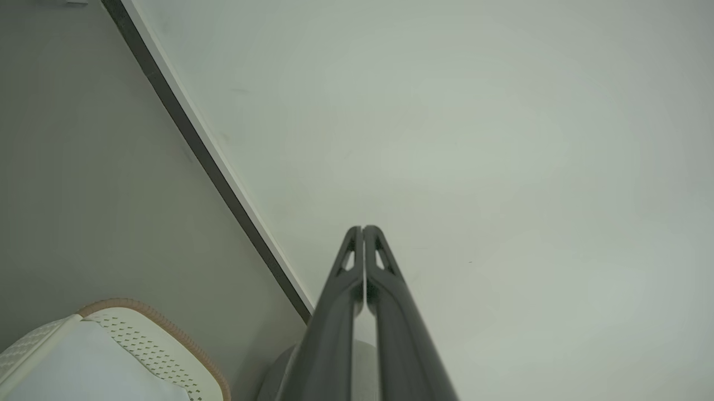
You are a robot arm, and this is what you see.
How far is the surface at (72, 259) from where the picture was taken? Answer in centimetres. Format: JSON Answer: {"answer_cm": 39.8}
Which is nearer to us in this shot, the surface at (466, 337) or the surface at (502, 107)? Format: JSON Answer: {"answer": "surface at (502, 107)"}
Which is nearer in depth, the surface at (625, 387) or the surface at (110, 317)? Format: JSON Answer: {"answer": "surface at (110, 317)"}
